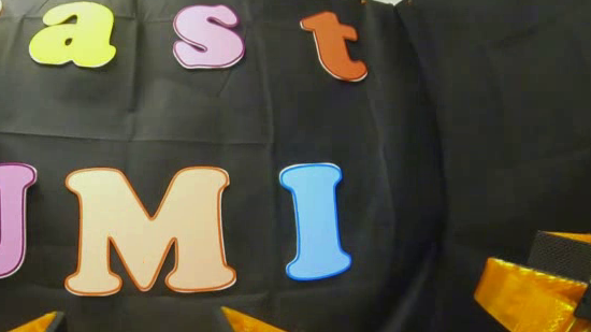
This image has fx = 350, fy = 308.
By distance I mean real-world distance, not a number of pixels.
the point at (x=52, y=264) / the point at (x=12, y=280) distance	11 centimeters
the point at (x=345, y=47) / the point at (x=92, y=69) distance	69 centimeters
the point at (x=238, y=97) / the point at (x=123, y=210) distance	39 centimeters
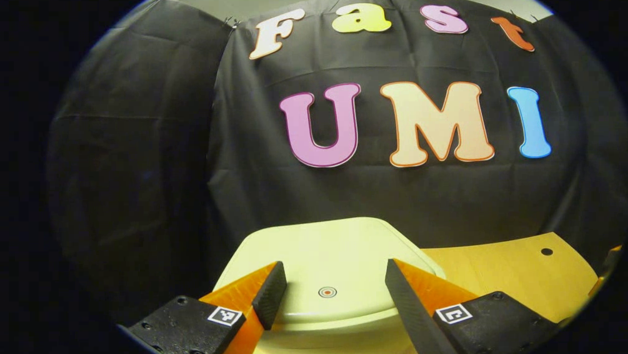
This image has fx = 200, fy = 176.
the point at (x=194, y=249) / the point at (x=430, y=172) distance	96 centimeters
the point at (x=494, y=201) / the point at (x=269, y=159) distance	85 centimeters
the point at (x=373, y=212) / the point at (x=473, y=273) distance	41 centimeters
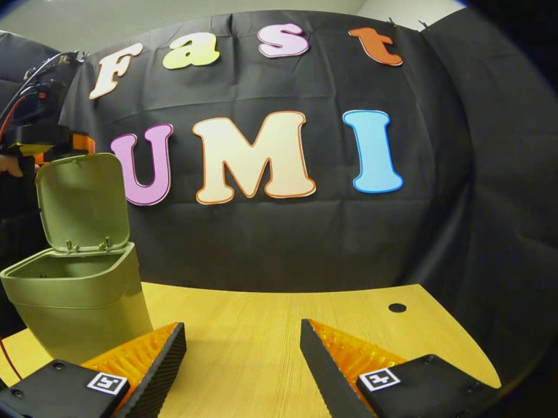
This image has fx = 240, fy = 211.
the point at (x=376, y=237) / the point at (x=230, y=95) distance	72 centimeters
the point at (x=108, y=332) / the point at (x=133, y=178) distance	67 centimeters
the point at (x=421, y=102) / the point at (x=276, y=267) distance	87 centimeters
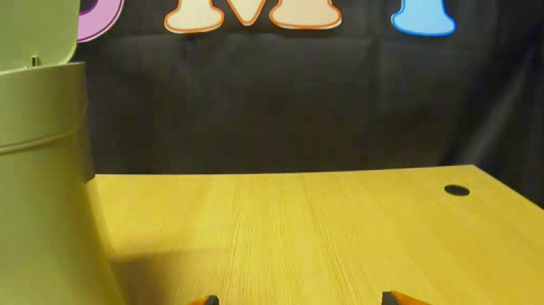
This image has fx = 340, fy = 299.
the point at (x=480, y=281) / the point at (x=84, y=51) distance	86 centimeters
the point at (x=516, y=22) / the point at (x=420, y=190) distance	54 centimeters
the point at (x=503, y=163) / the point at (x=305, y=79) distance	52 centimeters
